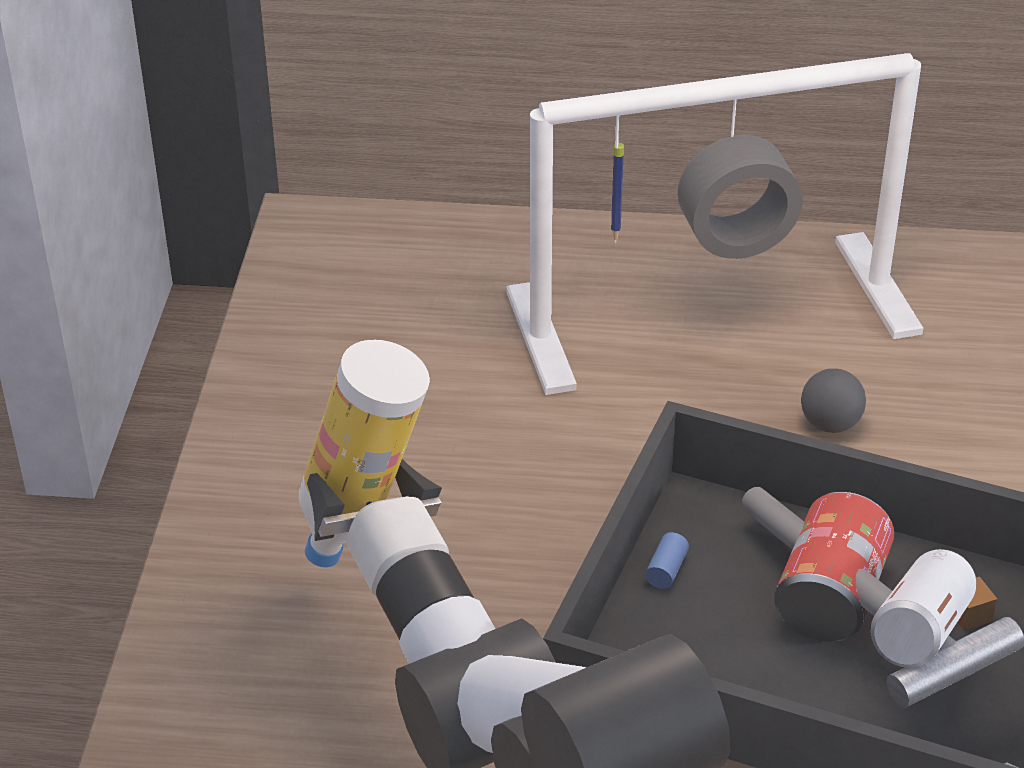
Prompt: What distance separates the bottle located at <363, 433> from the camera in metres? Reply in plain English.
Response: About 1.52 m.

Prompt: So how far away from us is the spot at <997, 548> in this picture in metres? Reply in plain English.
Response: Roughly 1.70 m from the viewpoint.

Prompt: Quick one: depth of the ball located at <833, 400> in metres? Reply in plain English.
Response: Close to 1.80 m.

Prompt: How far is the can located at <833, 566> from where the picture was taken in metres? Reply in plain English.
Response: The depth is 1.60 m.

